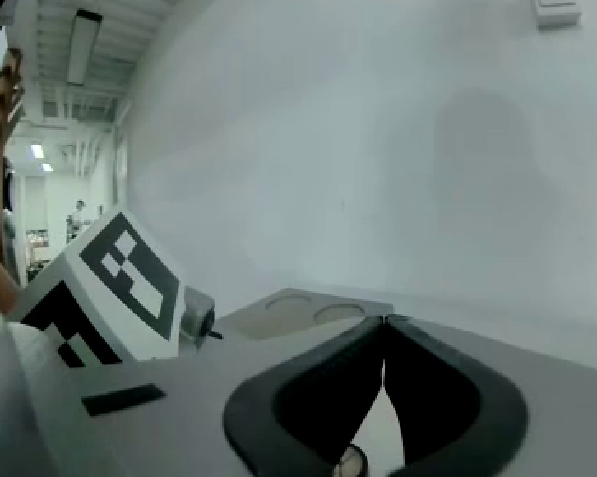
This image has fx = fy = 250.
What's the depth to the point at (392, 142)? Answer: Estimated at 46.8 centimetres.
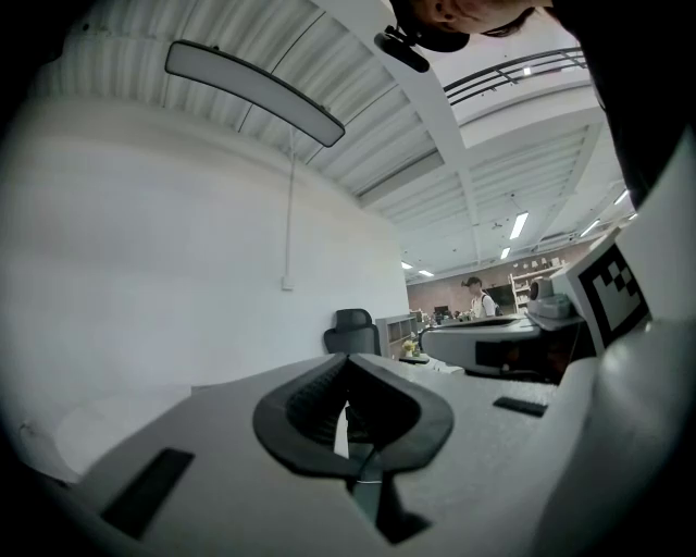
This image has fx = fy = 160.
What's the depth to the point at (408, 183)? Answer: Estimated at 162.6 centimetres.
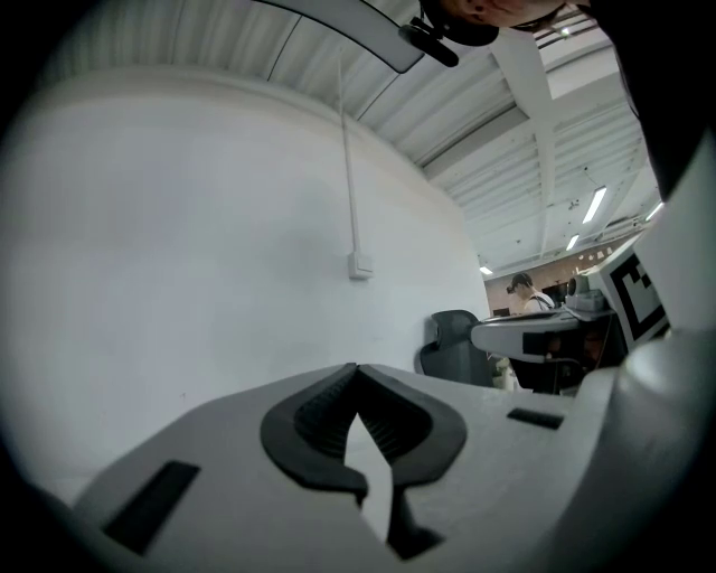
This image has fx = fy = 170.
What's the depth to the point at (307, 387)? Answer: Estimated at 7.6 centimetres.
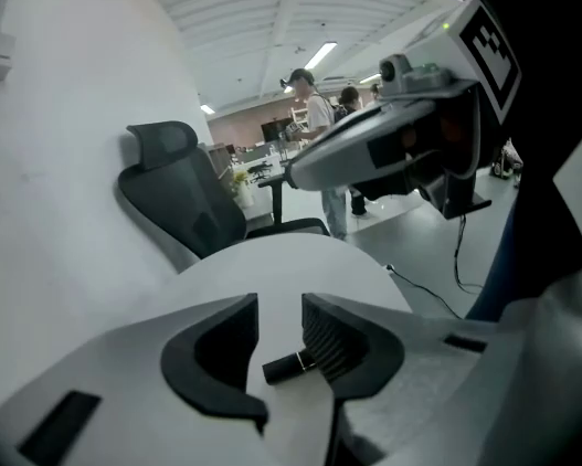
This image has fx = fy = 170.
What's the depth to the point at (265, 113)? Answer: Estimated at 401.2 centimetres.
